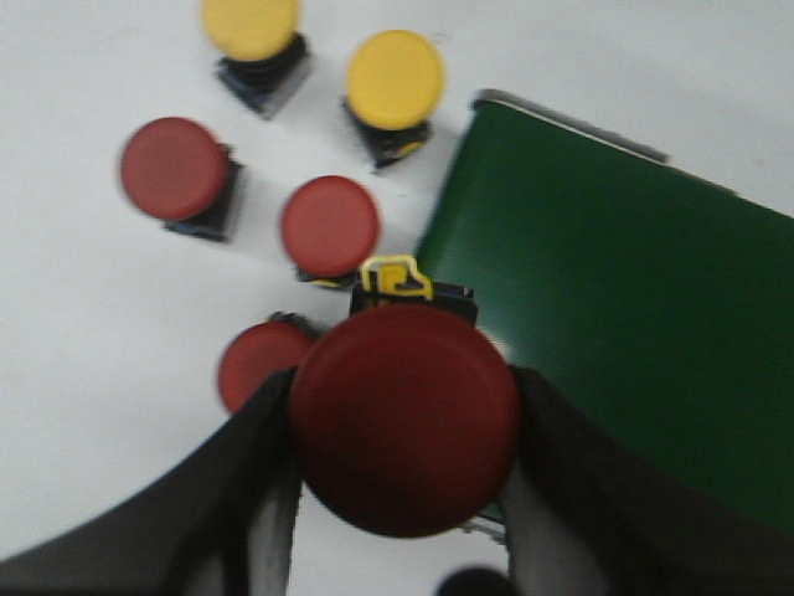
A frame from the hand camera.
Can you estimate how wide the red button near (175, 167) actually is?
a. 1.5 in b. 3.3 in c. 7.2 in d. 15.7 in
a
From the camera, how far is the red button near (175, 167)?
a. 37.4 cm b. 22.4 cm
b
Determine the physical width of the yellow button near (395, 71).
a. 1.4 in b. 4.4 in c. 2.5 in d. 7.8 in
a
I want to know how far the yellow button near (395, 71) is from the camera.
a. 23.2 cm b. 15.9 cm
a
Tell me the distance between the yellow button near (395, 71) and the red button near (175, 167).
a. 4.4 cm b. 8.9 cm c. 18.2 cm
b
